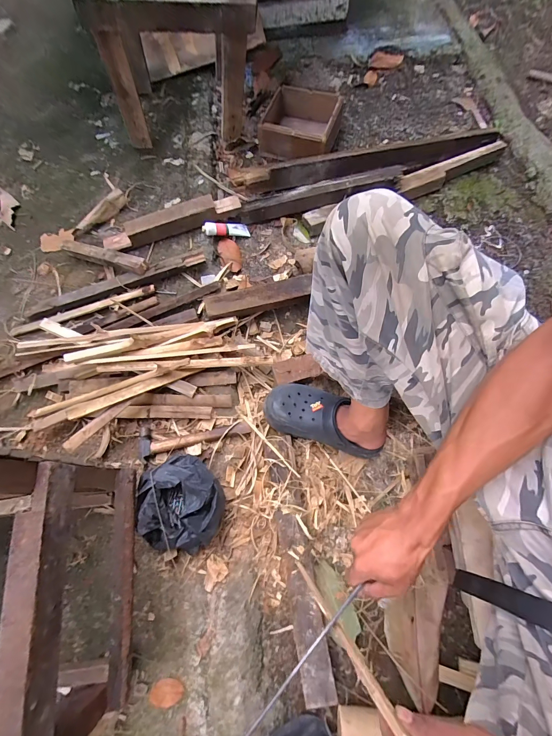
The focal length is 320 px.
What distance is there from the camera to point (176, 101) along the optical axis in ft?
3.520

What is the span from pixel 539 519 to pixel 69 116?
5.236 ft

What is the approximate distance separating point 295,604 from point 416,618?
0.243 meters

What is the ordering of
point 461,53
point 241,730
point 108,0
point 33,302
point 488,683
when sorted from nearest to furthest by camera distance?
1. point 488,683
2. point 241,730
3. point 108,0
4. point 33,302
5. point 461,53

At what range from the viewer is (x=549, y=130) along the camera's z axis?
3.718 feet

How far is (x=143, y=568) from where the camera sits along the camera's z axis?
24.86 inches

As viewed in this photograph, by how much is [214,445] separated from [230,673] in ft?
1.322

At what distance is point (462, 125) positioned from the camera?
111.8 cm

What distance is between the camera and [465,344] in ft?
1.181

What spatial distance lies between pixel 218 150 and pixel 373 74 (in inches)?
27.35

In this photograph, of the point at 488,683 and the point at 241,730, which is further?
the point at 241,730

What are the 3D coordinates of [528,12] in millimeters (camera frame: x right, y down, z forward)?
(1208, -1700, 1521)

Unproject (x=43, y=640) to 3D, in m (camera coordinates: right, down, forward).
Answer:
(-0.279, 0.326, 0.382)

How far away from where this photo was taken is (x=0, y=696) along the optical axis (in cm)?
34.3

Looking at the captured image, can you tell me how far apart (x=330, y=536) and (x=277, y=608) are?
0.563 feet

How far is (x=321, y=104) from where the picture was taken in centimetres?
104.4

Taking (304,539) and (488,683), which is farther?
(304,539)

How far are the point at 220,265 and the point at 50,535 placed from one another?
713 mm

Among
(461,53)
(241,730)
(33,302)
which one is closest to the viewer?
(241,730)

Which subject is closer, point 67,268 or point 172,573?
point 172,573

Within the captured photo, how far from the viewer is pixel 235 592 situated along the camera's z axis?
61.2cm

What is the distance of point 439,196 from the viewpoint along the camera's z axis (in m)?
0.992

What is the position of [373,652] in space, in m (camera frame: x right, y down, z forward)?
(0.185, 0.542, 0.606)
